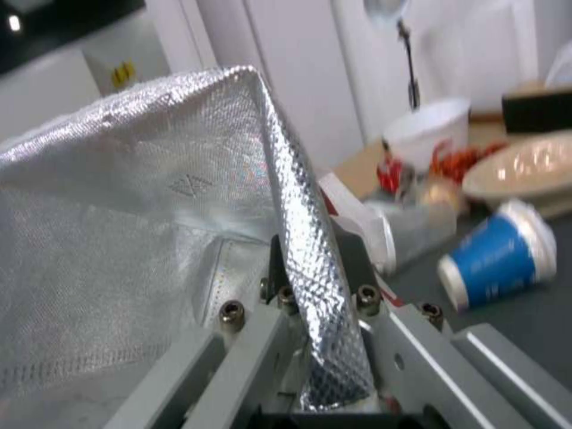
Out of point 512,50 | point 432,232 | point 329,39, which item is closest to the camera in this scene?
point 432,232

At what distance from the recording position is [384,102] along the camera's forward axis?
132.2 cm

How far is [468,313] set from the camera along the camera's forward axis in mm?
412

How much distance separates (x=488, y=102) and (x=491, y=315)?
60.8 centimetres

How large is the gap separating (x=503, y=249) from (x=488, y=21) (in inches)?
24.81

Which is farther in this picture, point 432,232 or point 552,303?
point 432,232

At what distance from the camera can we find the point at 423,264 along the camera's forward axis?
530 millimetres

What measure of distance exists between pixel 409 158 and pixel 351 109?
3.093ft

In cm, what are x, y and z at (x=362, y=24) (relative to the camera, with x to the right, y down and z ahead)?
(33.3, -64.2, 126.5)

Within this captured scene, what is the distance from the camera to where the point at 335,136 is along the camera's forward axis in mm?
1624

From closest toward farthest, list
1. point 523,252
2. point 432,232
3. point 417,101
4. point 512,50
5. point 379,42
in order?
point 523,252 → point 432,232 → point 512,50 → point 417,101 → point 379,42

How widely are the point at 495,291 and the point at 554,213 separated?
201 millimetres

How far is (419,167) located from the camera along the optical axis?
722 millimetres

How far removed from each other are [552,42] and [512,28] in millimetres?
108

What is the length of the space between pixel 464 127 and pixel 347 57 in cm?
90.8

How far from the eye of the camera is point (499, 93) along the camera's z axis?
0.772m

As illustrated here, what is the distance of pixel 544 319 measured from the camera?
365 mm

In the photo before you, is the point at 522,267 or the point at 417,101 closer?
the point at 522,267

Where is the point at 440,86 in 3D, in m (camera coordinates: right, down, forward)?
(0.528, -0.343, 0.986)

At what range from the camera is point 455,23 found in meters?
0.857

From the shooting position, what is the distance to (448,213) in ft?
1.815

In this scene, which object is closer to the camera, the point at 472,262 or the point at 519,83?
the point at 472,262

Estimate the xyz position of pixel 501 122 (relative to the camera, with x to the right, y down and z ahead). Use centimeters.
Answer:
(59.0, -19.9, 78.4)
